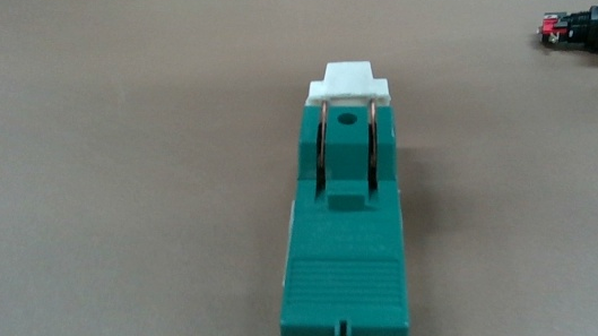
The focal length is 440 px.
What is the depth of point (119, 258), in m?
0.20
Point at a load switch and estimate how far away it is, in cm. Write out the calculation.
Position in the image: (345, 247)
Endpoints: (290, 213), (401, 213)
Apparent size = 401 - 290 = 111 px
Actual size ≈ 4.4 cm
Depth = focal length · actual size / apparent size = 440 · 4.4 / 111 = 17.4 cm
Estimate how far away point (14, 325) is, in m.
0.18
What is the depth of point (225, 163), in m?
0.25
